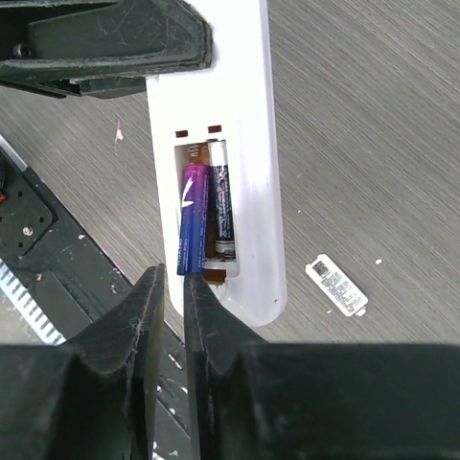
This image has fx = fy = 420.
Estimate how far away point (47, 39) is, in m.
0.159
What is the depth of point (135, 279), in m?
0.434
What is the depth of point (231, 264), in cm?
15.7
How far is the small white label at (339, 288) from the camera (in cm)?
36.2
